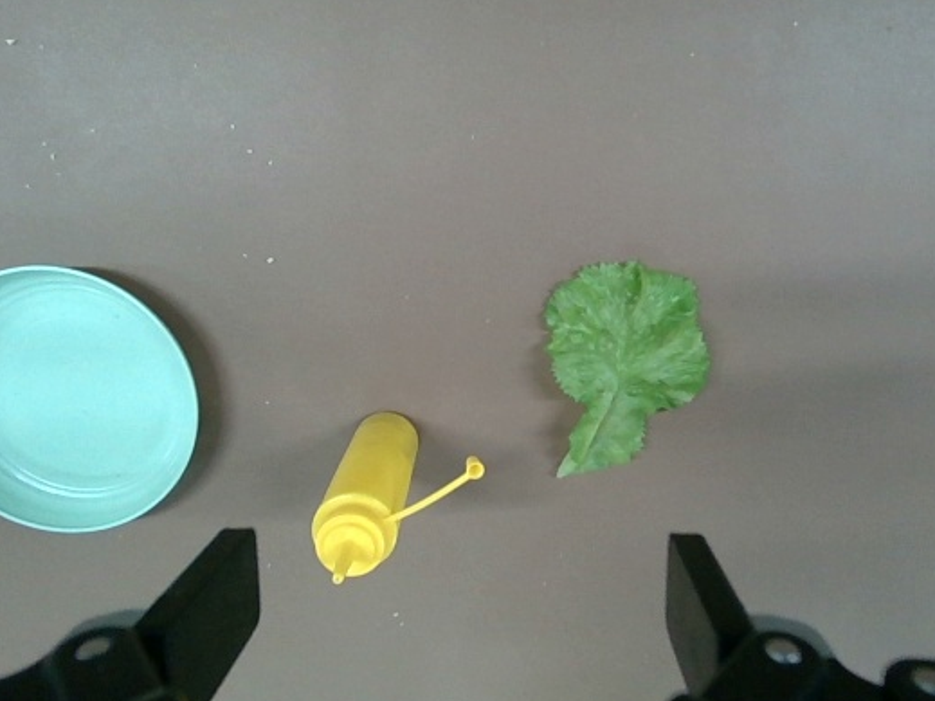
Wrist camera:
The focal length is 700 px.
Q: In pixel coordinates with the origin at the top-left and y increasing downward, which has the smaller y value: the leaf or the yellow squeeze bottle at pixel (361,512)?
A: the leaf
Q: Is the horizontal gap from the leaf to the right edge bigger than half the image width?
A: no
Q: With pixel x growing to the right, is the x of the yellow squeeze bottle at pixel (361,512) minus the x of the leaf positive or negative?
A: negative
